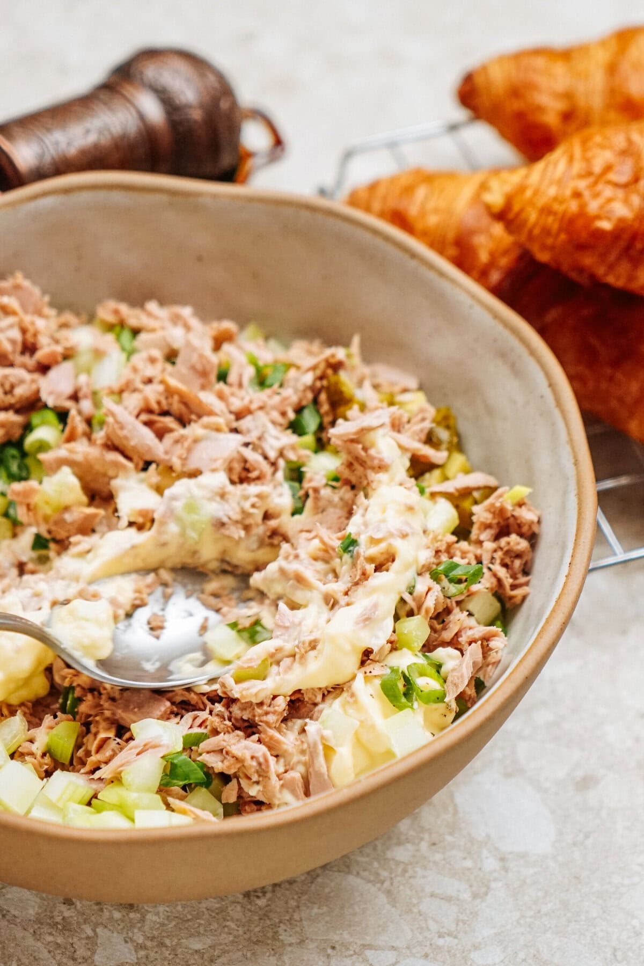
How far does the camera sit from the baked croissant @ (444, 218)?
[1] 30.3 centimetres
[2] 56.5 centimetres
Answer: [2] 56.5 centimetres
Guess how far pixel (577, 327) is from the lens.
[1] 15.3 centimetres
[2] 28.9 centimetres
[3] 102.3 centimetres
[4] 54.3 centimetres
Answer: [4] 54.3 centimetres
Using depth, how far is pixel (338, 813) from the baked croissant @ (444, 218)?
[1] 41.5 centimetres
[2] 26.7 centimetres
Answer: [2] 26.7 centimetres
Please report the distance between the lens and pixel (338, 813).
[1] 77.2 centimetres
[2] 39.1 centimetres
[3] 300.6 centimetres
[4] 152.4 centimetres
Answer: [2] 39.1 centimetres
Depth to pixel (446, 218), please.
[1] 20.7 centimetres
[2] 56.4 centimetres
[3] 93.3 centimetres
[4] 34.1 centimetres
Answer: [2] 56.4 centimetres
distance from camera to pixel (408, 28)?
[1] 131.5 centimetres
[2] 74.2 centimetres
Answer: [2] 74.2 centimetres
